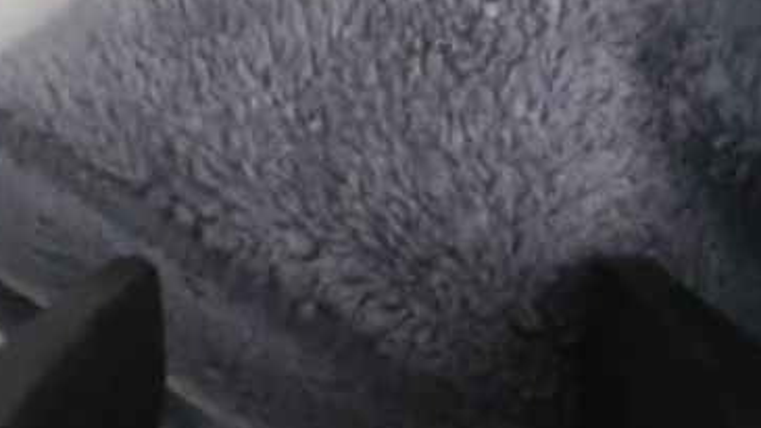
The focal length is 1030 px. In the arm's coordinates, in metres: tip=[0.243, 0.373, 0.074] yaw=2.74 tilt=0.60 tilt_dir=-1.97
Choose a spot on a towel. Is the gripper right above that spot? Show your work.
Towel: at (463, 109)
Spot straight below the gripper: (380, 390)
Error right in the picture ~ 0.010 m
Error up in the picture ~ 0.033 m
Picture right, in the arm's axes = (cos(yaw), sin(yaw)) = (cos(2.74), sin(2.74)) = (-0.920, 0.391)
Picture up, in the arm's axes = (-sin(yaw), cos(yaw)) = (-0.391, -0.920)
Move = error right * picture right + error up * picture up = 0.010 * (-0.920, 0.391) + 0.033 * (-0.391, -0.920) = (-0.022, -0.026) m
Target = tip + move = (0.243, 0.373) + (-0.022, -0.026) = (0.221, 0.347) m
Length of the move = sqrt((-0.022)**2 + (-0.026)**2) = 0.034 m
Lined up (within 0.02 m)? 0.034 >= 0.02, so no
